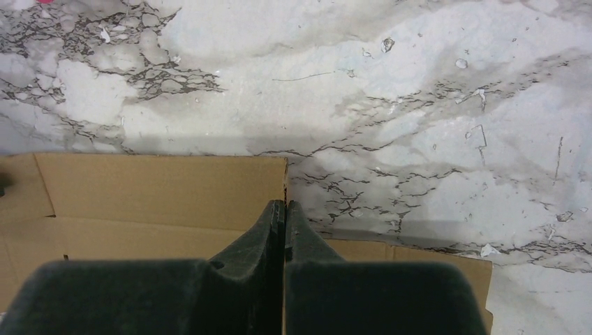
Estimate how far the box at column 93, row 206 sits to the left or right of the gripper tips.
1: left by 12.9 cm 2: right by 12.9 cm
1: left by 12.9 cm
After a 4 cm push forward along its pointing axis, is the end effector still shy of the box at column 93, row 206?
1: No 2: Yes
1: No
